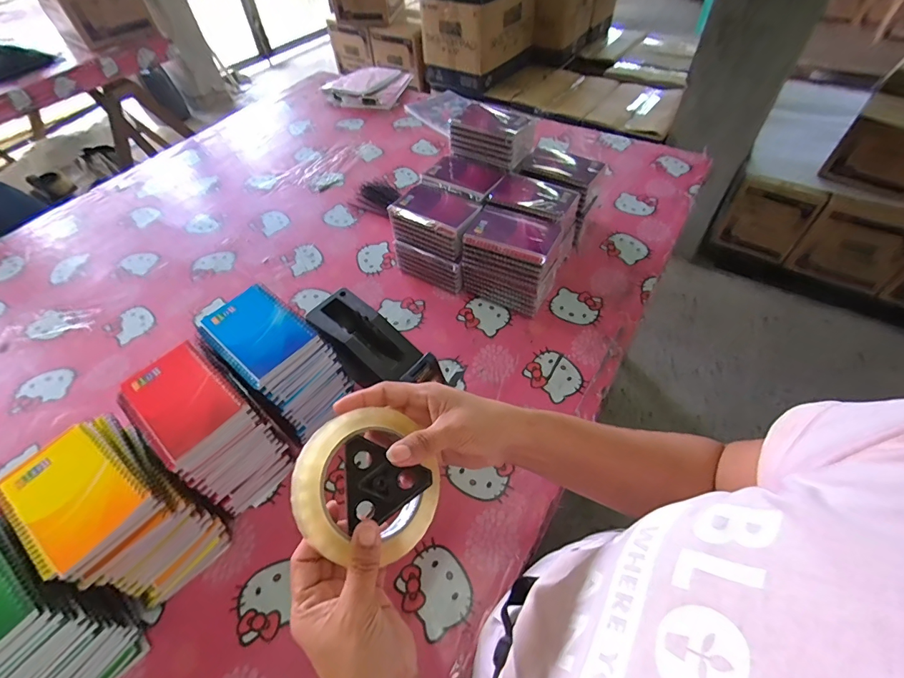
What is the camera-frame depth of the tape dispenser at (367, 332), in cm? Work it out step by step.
Opposite edges: (330, 296), (443, 383)
Actual size parallel to the image plane ≈ 20.3 cm
Size in the image = √((443 − 330)² + (383 − 296)²) = 143 px
Focal length ≈ 420 px
Distance from the camera = focal length × actual size ÷ size in the image = 420 × 20.3 ÷ 143 = 59.6 cm
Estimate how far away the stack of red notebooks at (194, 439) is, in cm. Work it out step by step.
Opposite edges: (144, 368), (268, 500)
Actual size parallel to the image plane ≈ 21.4 cm
Size in the image = √((268 − 144)² + (500 − 368)²) = 181 px
Distance from the camera = focal length × actual size ÷ size in the image = 420 × 21.4 ÷ 181 = 49.7 cm
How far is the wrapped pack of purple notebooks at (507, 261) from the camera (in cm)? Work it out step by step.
Opposite edges: (462, 238), (556, 276)
Actual size parallel to the image plane ≈ 16.7 cm
Size in the image = √((556 − 462)² + (276 − 238)²) = 101 px
Distance from the camera = focal length × actual size ÷ size in the image = 420 × 16.7 ÷ 101 = 69.4 cm
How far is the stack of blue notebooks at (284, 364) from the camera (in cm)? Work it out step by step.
Opposite edges: (221, 305), (330, 419)
Actual size parallel to the image plane ≈ 20.6 cm
Size in the image = √((330 − 221)² + (419 − 305)²) = 158 px
Distance from the camera = focal length × actual size ÷ size in the image = 420 × 20.6 ÷ 158 = 54.8 cm
